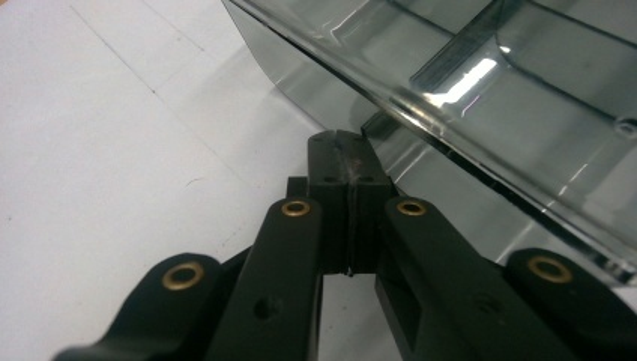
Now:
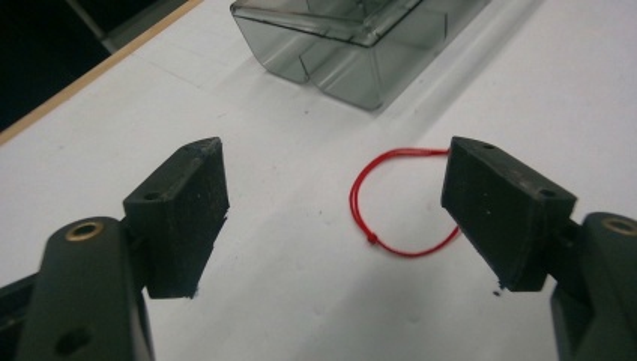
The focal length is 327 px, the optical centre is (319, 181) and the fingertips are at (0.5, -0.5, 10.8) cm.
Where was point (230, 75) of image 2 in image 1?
[211, 80]
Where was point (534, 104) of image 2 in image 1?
out of view
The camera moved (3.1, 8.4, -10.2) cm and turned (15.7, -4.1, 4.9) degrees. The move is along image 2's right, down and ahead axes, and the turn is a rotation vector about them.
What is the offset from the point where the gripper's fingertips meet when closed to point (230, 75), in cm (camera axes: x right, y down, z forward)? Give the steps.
Match in image 1: (211, 80)
Lens distortion: small
Without the rotation = (211, 80) rotated by (-15.7, 4.1, -4.9) degrees = (236, 182)
Shift in y = 182 - 75 = 107 px
Pixels from centre = 182 - 181 = 1 px
Depth = (focal length * move down - pixels from centre * move ahead) / shift = (327 * 8.4 - 1 * (-10.2)) / 107 = (2746.8 - (-10.2)) / 107 = 2757 / 107 = 25.8 cm
Right of the camera = (x - centre x) * depth / focal length = (230 - 319) * 25.8 / 327 = -7.0 cm
Down from the camera = (y - centre y) * depth / focal length = (75 - 181) * 25.8 / 327 = -8.4 cm
Offset = (right, down, depth) - fingertips = (-7.0, -8.4, 25.8) - (0.5, -0.5, 10.8) = (-7.5, -7.9, 15.0) cm
Between the fingers? no
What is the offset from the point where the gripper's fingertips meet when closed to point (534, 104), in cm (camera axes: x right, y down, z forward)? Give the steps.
Match in image 1: out of view, so can't triangulate
Depth ~ 15.7 cm
Right of the camera = (x - centre x) * depth / focal length = (534 - 319) * 15.7 / 327 = 10.3 cm
Down from the camera = (y - centre y) * depth / focal length = (104 - 181) * 15.7 / 327 = -3.7 cm
Offset = (right, down, depth) - fingertips = (10.3, -3.7, 15.7) - (0.5, -0.5, 10.8) = (9.8, -3.2, 4.9) cm
Between the fingers? no
